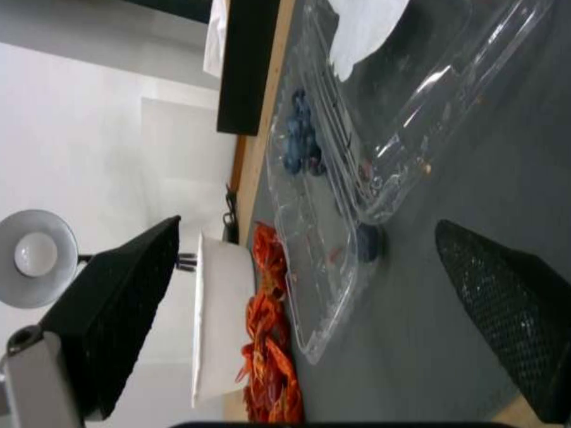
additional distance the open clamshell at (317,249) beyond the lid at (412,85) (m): 0.103
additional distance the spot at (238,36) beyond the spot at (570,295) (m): 0.412
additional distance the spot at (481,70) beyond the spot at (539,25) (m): 0.021
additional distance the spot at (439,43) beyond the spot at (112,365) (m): 0.076
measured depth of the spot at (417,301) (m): 0.156
